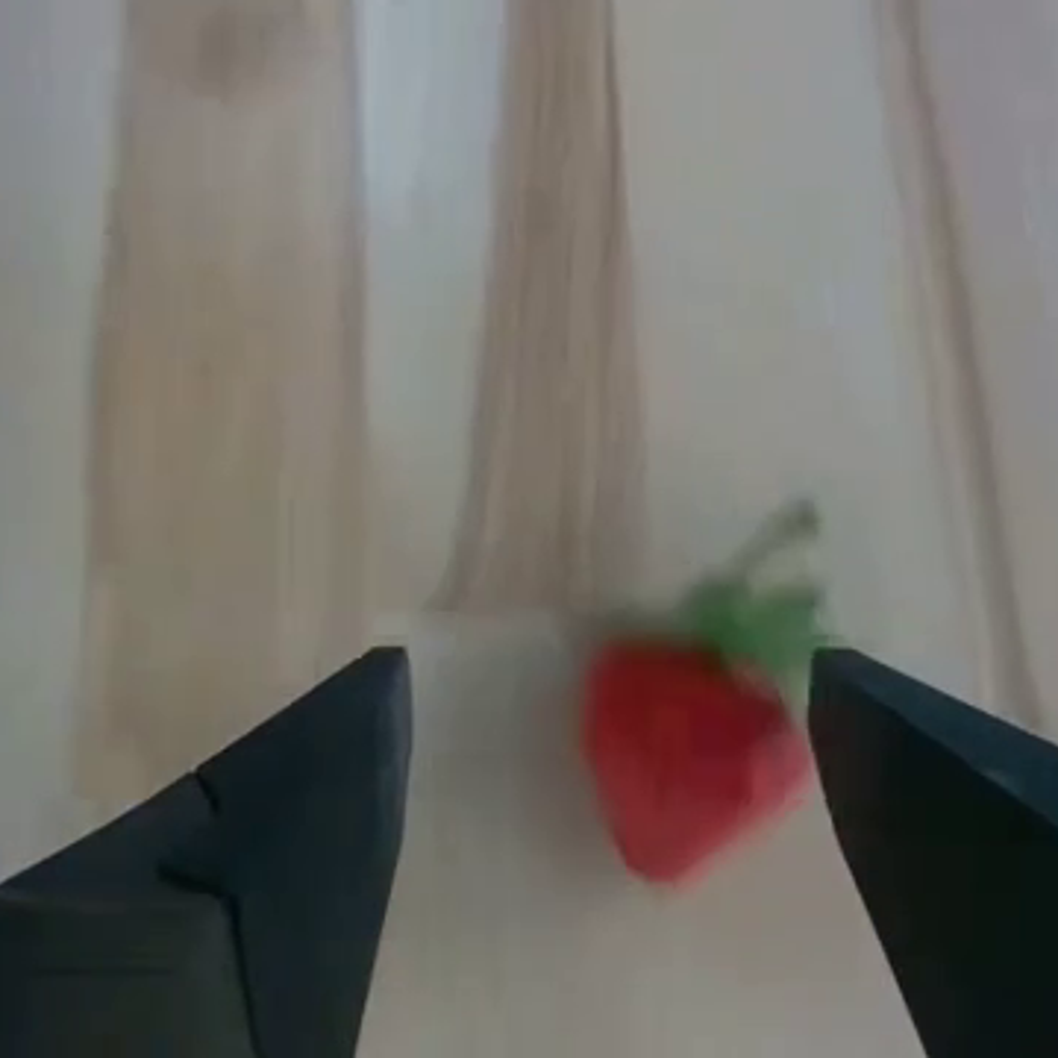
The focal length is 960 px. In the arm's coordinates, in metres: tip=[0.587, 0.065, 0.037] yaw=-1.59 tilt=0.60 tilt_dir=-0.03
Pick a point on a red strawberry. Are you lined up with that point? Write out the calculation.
Red strawberry: at (683, 753)
Where the gripper would land, going straight down: (622, 708)
Gap right in the picture ~ 0.008 m
Gap up in the picture ~ -0.007 m
Picture right, in the arm's axes = (cos(yaw), sin(yaw)) = (cos(-1.59), sin(-1.59)) = (-0.019, -1.000)
Picture up, in the arm's axes = (-sin(yaw), cos(yaw)) = (1.000, -0.019)
Move = gap right * picture right + gap up * picture up = 0.008 * (-0.019, -1.000) + (-0.007) * (1.000, -0.019) = (-0.007, -0.008) m
Goal = tip + move = (0.587, 0.065) + (-0.007, -0.008) = (0.580, 0.057) m
Length of the move = sqrt((-0.007)**2 + (-0.008)**2) = 0.011 m
Lined up (within 0.02 m)? 0.011 < 0.02, so yes
